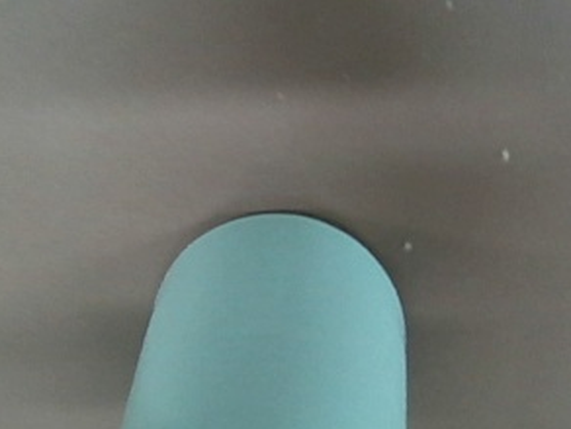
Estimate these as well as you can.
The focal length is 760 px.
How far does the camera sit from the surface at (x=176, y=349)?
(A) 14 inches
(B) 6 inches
B
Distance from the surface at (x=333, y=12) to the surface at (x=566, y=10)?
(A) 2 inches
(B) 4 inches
A
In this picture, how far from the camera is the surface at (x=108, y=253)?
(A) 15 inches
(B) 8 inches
B
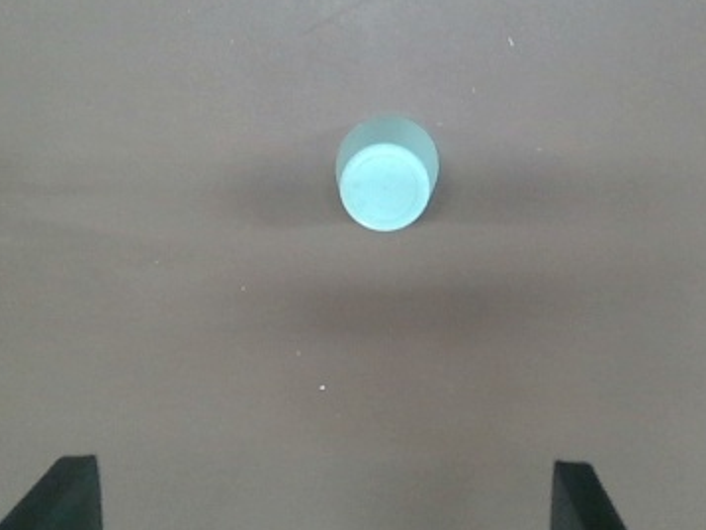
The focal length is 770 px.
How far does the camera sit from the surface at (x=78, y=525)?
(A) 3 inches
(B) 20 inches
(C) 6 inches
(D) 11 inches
C
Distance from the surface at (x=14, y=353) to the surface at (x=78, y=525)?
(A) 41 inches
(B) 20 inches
B
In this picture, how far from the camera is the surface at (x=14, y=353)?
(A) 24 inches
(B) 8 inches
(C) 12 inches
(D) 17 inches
A
